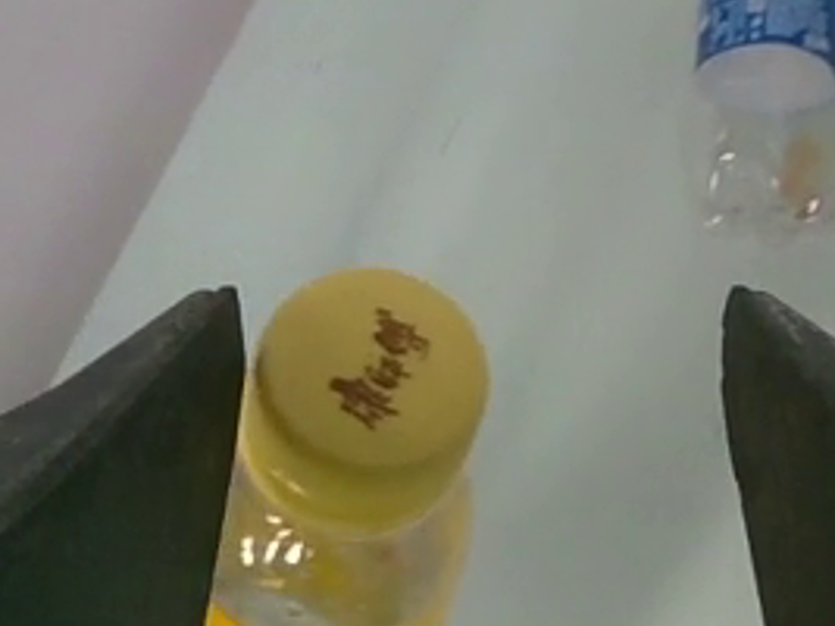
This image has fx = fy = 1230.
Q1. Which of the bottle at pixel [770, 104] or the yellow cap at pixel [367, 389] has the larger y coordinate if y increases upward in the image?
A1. The bottle.

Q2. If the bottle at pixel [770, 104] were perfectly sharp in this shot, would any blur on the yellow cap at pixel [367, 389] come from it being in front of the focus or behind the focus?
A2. In front of the focus.

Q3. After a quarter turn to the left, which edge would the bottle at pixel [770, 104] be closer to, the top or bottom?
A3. Top.

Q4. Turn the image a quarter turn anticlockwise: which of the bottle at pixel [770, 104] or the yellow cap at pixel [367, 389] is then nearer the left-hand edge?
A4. The bottle.

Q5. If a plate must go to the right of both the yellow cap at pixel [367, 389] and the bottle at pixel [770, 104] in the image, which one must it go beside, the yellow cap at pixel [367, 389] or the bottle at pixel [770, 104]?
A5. The bottle.

